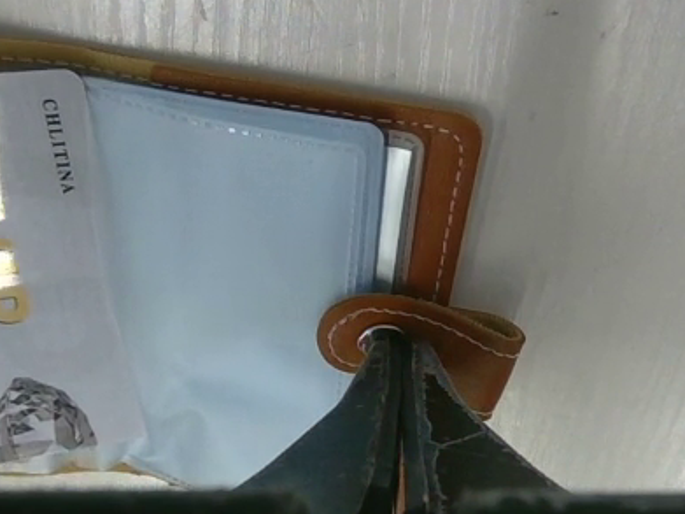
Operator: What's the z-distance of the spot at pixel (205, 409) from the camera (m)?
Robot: approximately 0.169 meters
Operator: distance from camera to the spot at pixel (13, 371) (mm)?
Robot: approximately 158 millimeters
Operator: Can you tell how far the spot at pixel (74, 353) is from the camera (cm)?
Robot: approximately 16.0 centimeters
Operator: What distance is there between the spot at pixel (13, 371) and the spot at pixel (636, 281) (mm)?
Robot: approximately 126 millimeters
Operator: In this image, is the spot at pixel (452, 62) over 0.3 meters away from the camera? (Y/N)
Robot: N
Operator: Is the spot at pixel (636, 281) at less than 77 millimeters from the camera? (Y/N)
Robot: N
